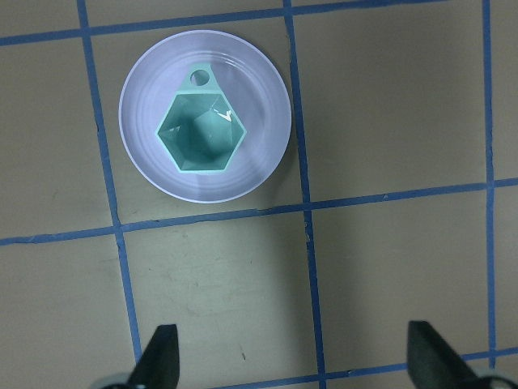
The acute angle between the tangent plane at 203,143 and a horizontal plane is 3°.
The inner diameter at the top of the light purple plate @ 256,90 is 19.0 cm.
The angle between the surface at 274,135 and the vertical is 59°.
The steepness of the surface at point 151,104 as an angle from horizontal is 15°.
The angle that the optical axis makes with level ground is 82°.
